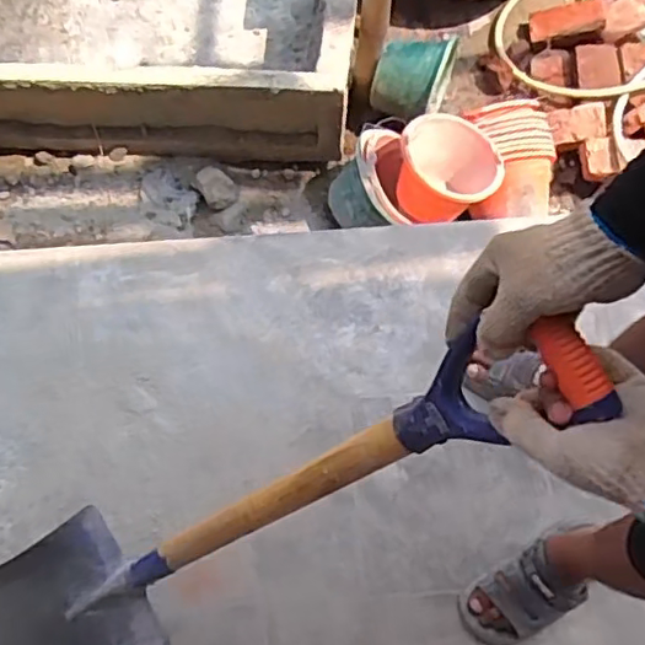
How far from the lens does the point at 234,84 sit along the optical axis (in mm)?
1580

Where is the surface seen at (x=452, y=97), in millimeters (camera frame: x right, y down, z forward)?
(366, -635, 2011)

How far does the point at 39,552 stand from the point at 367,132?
116.2 cm

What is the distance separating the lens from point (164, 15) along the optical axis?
1979mm

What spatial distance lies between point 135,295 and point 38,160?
0.664 m

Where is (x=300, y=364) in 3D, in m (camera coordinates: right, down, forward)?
(-0.043, 0.077, 1.358)

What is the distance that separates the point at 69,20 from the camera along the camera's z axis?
1.913 m

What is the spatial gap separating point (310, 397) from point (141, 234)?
2.342 feet

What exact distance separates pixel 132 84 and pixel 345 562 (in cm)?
108.1

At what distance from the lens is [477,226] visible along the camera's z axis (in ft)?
4.746

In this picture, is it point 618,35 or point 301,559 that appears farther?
point 618,35

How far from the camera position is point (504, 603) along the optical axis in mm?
1192

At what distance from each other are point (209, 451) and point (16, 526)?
13.71 inches

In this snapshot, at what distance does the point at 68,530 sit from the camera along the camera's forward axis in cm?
103.5

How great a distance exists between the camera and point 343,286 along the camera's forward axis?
1416 millimetres

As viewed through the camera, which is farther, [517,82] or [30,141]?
[517,82]

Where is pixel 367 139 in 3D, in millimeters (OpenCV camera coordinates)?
(109, -443, 1715)

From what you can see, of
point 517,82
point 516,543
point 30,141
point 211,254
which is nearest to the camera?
point 516,543

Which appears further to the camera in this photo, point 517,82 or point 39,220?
point 517,82

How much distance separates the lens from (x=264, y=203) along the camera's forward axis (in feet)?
6.089

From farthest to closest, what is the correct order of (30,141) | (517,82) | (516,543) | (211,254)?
(517,82), (30,141), (211,254), (516,543)

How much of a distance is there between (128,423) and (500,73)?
4.550ft

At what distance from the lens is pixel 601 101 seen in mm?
1892
